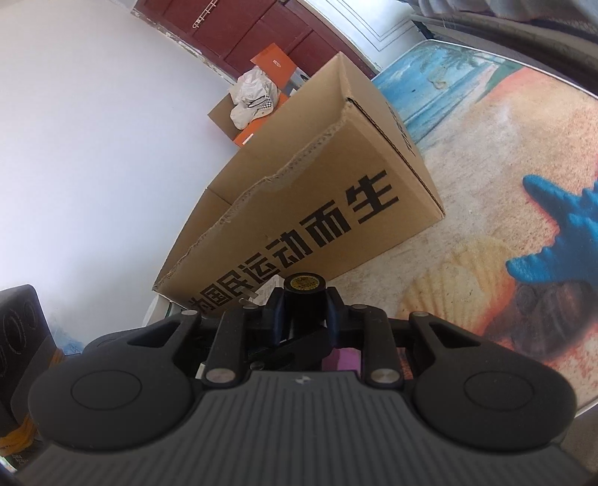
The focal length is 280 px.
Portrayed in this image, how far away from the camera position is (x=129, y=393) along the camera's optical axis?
0.142 feet

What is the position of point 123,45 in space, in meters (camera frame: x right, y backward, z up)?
(-1.231, -1.299, 1.267)

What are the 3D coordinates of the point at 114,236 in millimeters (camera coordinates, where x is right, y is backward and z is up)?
(-713, -887, -24)

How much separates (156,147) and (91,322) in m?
0.886

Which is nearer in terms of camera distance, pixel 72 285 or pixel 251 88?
pixel 72 285

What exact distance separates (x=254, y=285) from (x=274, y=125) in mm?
227

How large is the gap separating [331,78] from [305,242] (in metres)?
0.224

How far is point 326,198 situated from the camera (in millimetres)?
180

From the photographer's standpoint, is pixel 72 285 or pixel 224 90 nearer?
pixel 72 285

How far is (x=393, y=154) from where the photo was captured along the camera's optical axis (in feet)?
0.502

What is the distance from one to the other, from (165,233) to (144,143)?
488mm

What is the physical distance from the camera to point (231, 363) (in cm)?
6.2

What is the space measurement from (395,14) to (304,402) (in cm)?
217.9

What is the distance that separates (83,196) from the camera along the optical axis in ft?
2.750

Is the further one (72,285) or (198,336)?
(72,285)

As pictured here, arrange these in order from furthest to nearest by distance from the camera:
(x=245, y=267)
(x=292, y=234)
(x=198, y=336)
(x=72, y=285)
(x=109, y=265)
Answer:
(x=109, y=265) → (x=72, y=285) → (x=245, y=267) → (x=292, y=234) → (x=198, y=336)

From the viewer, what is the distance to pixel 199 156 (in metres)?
1.385

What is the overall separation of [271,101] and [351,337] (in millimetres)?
1342

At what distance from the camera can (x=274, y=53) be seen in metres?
1.324

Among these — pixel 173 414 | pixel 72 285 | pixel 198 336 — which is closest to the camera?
pixel 173 414

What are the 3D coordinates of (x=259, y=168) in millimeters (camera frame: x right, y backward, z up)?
(-67, -420, 95)

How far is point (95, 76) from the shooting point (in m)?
1.058

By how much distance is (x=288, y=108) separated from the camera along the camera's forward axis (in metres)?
0.350
